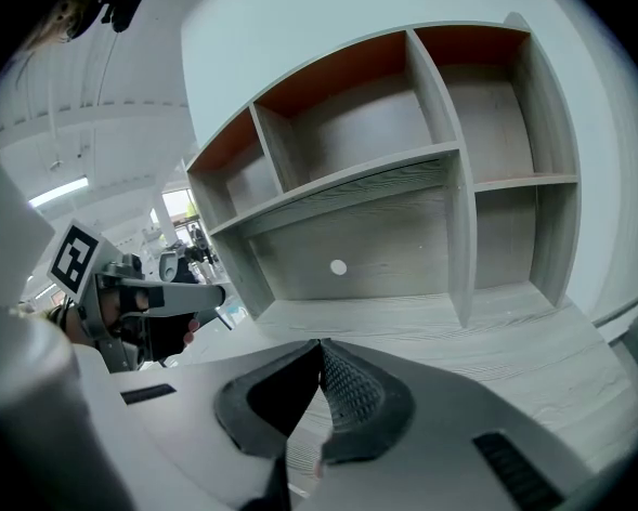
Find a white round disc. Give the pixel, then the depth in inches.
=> (337, 265), 19 inches
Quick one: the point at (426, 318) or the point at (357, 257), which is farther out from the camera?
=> My answer is the point at (357, 257).
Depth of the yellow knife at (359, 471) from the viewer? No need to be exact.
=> I can't find the yellow knife in this picture.
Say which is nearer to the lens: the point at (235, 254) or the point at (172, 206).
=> Pretty sure it's the point at (235, 254).
